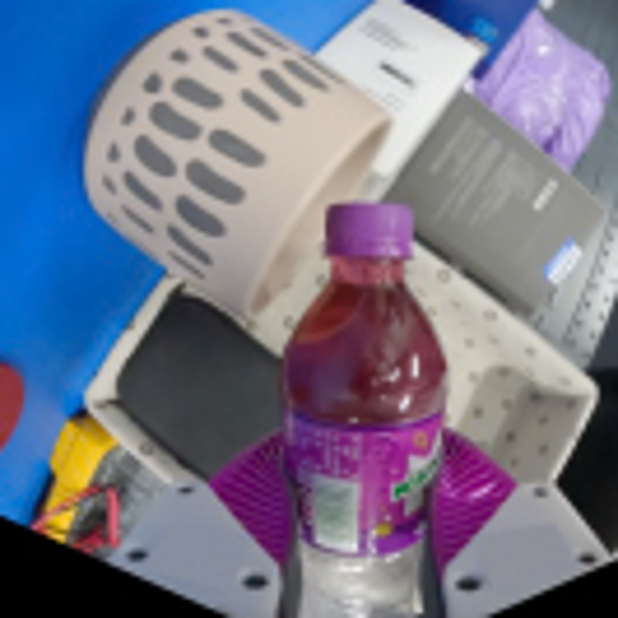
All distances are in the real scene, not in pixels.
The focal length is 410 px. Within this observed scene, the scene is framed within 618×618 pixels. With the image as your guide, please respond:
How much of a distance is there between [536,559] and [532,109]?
415 mm

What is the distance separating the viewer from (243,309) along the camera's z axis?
0.423 ft

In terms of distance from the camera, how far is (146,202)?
11.5 cm

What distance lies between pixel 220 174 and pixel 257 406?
0.656ft

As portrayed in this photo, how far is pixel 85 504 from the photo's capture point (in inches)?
10.59

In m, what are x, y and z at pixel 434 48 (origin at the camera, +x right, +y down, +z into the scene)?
(0.088, -0.189, 0.243)

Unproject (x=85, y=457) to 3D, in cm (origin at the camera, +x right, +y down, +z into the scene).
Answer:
(-16.4, 11.1, 24.7)

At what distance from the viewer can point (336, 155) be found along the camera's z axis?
0.103 meters

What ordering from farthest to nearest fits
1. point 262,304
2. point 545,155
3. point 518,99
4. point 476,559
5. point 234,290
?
point 518,99, point 545,155, point 262,304, point 234,290, point 476,559

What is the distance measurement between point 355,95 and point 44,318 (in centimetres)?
17.3

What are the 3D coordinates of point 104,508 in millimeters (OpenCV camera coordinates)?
(-193, 188, 303)

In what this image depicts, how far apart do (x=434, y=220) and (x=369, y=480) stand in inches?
11.25

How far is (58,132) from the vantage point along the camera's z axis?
110mm

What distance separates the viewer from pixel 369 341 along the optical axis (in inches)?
4.09

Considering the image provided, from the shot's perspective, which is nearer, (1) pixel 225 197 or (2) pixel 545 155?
(1) pixel 225 197

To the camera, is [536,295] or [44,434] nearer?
[44,434]

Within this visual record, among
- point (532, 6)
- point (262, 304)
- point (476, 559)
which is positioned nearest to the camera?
point (476, 559)

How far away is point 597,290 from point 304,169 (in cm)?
67.3

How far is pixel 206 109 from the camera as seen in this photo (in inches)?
4.00

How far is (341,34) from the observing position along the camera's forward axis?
0.238m

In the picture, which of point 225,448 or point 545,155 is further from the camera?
point 545,155

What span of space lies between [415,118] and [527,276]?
0.194 metres

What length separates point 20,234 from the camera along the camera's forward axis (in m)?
0.123
